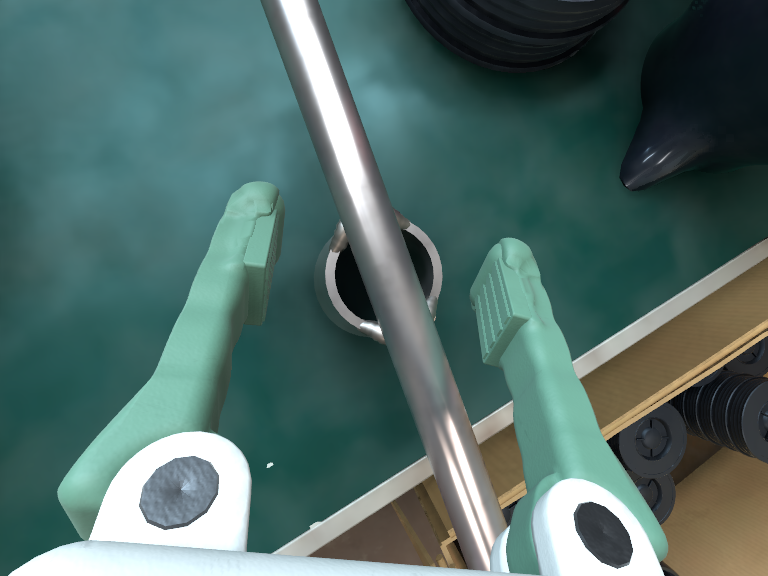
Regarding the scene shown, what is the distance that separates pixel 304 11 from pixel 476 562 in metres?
0.17

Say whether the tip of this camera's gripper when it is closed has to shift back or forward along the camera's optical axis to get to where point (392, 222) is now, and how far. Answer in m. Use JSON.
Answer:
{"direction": "back", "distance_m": 0.021}

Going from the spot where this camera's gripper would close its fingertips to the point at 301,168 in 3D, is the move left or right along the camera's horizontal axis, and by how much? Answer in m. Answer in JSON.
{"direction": "left", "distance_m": 0.038}

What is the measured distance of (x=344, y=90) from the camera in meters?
0.11

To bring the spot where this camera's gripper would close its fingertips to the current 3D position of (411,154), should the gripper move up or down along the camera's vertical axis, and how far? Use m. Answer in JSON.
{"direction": "up", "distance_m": 0.050}

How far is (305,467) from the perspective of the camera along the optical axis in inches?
6.69

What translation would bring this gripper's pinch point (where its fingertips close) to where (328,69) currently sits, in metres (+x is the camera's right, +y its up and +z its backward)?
(-0.016, 0.050, 0.025)

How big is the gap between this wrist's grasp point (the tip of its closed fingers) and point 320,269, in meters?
0.03

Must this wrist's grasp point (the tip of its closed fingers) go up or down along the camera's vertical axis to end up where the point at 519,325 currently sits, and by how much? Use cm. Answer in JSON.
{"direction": "down", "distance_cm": 2.4}

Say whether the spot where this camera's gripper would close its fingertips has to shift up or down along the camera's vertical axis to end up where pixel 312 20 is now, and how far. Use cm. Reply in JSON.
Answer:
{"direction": "up", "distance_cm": 6.4}

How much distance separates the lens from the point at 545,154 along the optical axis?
0.19 m

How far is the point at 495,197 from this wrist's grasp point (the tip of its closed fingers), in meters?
0.08

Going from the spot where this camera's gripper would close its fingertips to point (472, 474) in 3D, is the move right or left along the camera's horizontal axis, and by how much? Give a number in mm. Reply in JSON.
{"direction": "right", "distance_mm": 26}

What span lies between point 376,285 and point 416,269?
0.151ft

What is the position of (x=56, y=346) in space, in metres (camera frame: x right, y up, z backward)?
(-0.133, -0.024, -0.155)

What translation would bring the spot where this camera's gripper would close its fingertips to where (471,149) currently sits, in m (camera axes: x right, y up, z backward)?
(0.042, 0.054, -0.052)

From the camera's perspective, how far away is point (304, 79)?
11.0cm

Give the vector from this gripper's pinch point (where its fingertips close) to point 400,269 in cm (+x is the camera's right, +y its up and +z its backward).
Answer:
(0.5, -0.8, 2.3)

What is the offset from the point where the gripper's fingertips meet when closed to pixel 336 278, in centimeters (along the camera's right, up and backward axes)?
(-2.2, -0.9, -3.9)

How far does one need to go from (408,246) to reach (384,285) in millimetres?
38
